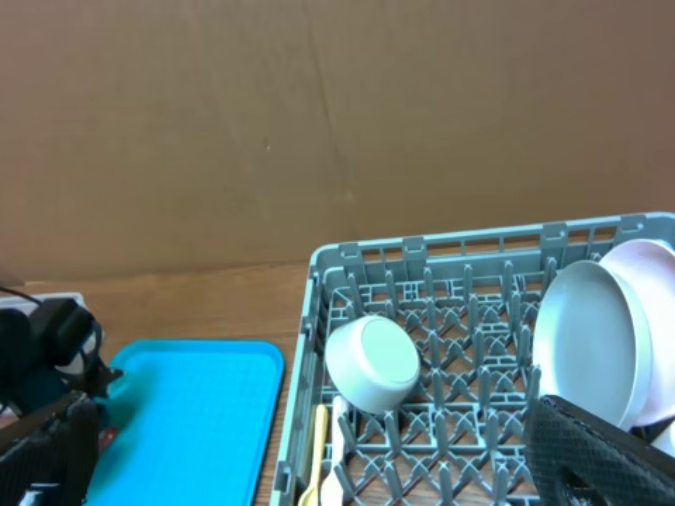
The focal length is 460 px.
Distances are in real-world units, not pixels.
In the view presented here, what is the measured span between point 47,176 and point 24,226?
172 mm

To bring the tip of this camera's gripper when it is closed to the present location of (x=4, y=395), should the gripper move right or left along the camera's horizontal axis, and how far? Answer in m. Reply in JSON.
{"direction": "left", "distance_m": 0.346}

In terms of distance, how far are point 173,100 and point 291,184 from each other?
0.21 meters

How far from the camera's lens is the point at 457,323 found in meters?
0.65

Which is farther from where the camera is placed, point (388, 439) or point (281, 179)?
point (281, 179)

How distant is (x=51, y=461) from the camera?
3.00 inches

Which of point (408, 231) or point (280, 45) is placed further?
point (408, 231)

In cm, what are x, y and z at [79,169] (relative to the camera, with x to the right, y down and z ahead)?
(-43.7, -14.2, 74.3)

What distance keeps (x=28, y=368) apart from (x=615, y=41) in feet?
2.46

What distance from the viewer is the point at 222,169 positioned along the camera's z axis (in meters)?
0.72

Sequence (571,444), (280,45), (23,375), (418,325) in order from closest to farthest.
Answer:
(571,444) < (23,375) < (280,45) < (418,325)

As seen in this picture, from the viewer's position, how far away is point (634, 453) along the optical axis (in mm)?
69

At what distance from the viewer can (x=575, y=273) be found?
49.6cm

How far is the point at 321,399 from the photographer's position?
59.0cm

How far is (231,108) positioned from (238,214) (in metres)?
0.20

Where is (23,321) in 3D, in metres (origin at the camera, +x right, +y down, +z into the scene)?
(-0.328, 0.071, 0.454)

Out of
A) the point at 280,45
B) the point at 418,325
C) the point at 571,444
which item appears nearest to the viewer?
the point at 571,444

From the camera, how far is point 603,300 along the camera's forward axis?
462 mm

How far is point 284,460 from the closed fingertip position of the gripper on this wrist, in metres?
0.42

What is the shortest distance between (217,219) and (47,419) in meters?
0.74

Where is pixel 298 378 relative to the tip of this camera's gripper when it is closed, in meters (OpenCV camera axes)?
(-0.040, 0.113, 0.439)

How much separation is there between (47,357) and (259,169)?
0.39 m

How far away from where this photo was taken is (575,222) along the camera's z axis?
625 mm

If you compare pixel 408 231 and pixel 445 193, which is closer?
pixel 445 193

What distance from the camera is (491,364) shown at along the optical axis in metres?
0.60

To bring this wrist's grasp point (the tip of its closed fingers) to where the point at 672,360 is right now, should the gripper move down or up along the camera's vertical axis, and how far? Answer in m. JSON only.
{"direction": "down", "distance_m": 0.062}

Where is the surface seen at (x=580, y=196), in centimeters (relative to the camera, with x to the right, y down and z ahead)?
(35.7, -8.4, 69.3)
